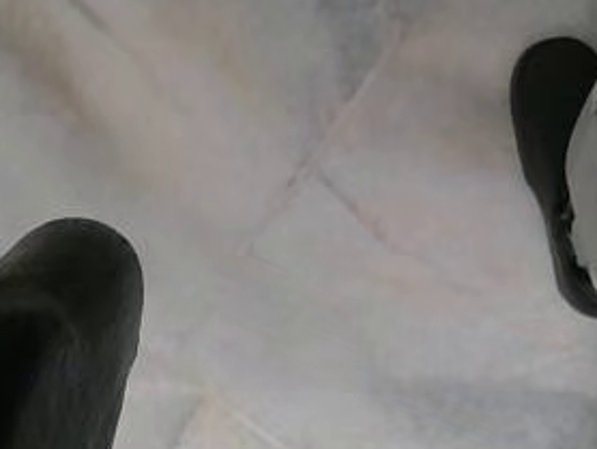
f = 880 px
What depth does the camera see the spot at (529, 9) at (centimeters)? 53.5 cm
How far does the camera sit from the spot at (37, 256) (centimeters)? 9.0 cm
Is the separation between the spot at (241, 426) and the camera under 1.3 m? Yep
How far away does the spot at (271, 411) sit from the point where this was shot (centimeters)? 62.0 cm
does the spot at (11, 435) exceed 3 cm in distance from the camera Yep
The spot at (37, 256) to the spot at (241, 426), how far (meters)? 0.554 m
